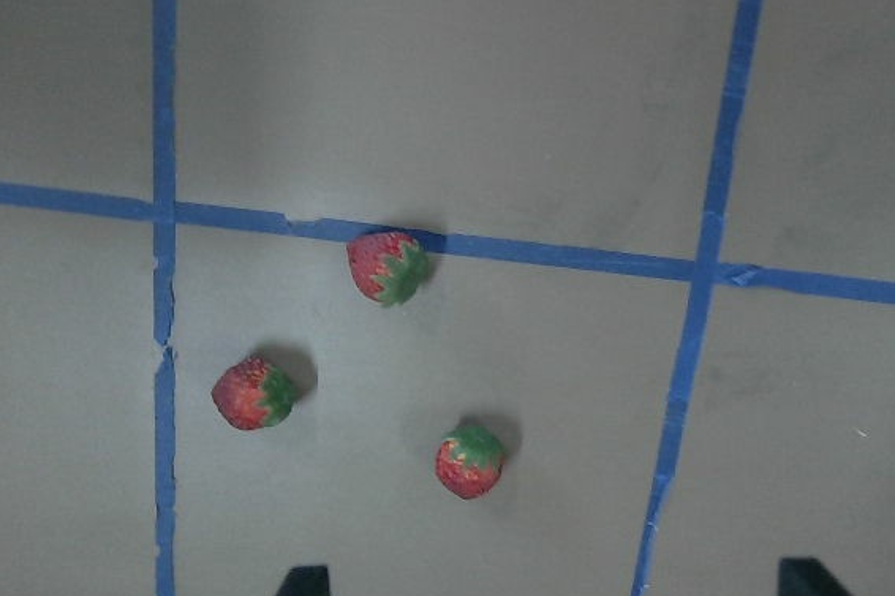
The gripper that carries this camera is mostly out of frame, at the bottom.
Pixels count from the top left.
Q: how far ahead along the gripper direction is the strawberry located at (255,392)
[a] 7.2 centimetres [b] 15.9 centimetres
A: b
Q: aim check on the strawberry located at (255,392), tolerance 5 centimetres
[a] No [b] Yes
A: a
